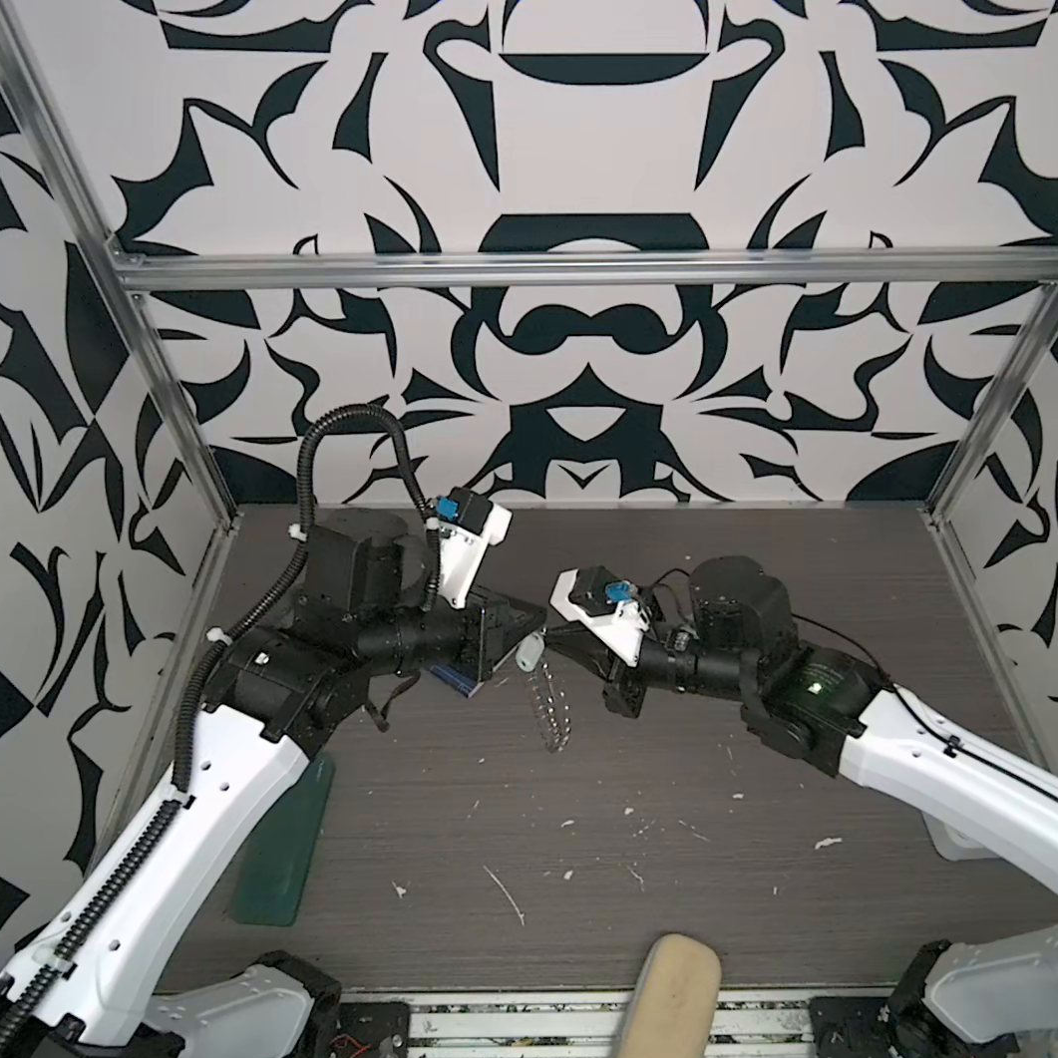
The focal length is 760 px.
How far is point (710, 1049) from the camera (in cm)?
74.8
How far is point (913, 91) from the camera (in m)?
0.81
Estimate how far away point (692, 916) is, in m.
0.84
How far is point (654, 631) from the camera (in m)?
0.63
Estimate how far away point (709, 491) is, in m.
1.27
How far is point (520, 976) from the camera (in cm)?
80.1
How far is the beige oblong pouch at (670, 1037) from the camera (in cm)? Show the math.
Edge pixels: (628, 1020), (712, 1054)
True span ≈ 8.8 cm
Apparent span = √((712 − 628)² + (1054 − 1020)²) = 91 px
Depth = focal length × true span / apparent span = 760 × 8.8 / 91 = 73.5 cm
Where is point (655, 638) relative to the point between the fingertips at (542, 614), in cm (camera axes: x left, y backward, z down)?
-9.3, 6.0, 1.7
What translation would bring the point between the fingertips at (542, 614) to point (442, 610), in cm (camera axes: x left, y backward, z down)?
7.8, 8.9, -0.7
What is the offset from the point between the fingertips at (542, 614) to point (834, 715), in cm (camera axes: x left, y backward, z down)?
-20.5, 15.4, 6.4
